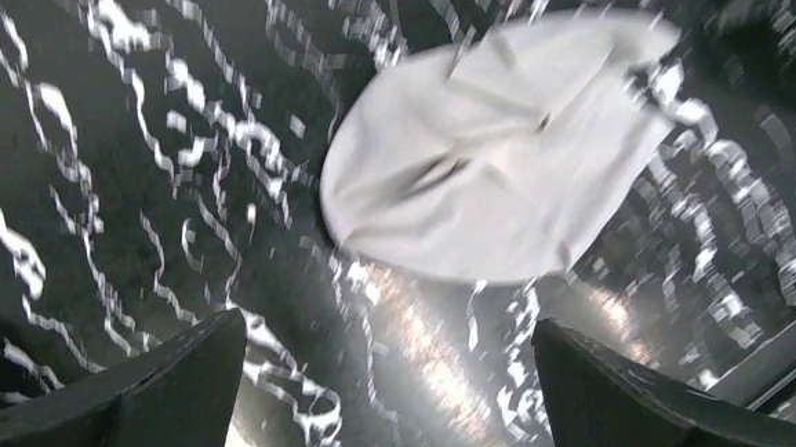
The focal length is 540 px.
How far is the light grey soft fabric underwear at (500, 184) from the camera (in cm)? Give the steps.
Physical size: about 16.9 cm
Edge pixels: (500, 26), (500, 282)
Size in pixels = 282 - 26 = 256 px
Depth = focal length * physical size / size in pixels = 540 * 16.9 / 256 = 35.6 cm
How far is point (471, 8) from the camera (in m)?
0.35
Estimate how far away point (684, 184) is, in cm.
37.7
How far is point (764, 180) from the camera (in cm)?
39.1
